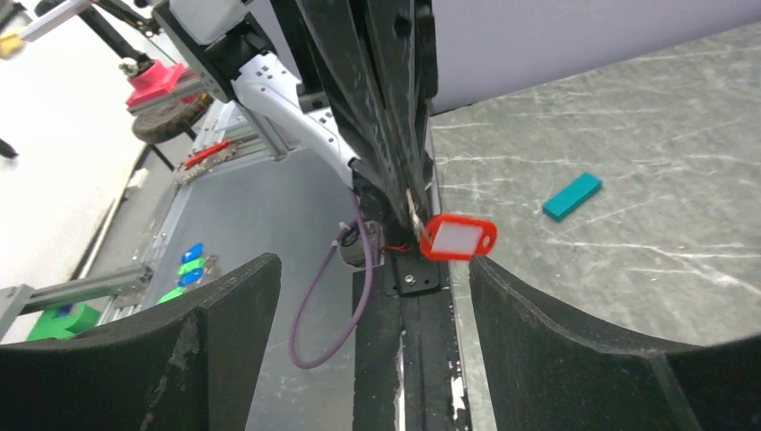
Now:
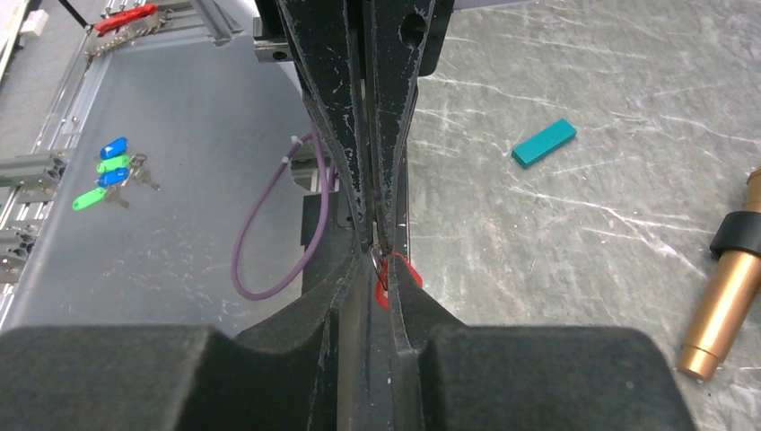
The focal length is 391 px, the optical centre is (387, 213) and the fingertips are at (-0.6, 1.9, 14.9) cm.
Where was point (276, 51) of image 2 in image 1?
[315, 101]
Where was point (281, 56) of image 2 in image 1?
[318, 104]
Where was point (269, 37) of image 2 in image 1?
[309, 92]
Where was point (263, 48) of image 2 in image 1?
[305, 100]
